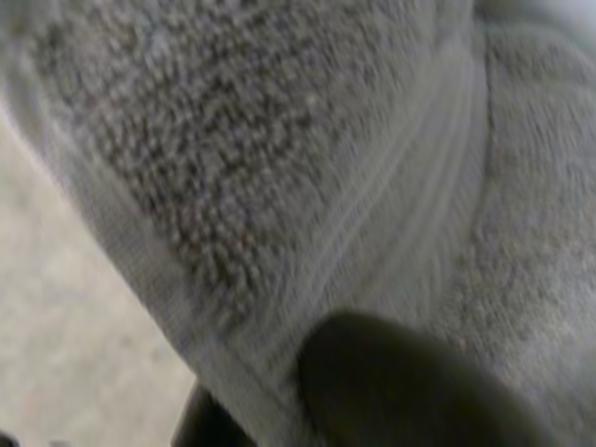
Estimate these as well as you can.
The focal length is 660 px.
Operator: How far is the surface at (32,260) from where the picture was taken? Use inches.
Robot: 26.4 inches
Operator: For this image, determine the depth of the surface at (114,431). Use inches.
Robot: 27.8 inches
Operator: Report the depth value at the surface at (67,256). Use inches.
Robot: 27.2 inches
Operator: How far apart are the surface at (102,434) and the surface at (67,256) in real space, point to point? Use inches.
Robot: 7.8 inches
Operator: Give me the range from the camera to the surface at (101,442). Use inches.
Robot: 27.5 inches
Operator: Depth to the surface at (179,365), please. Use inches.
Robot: 29.9 inches
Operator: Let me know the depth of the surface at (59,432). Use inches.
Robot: 26.5 inches
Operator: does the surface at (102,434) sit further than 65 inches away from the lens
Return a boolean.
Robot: false
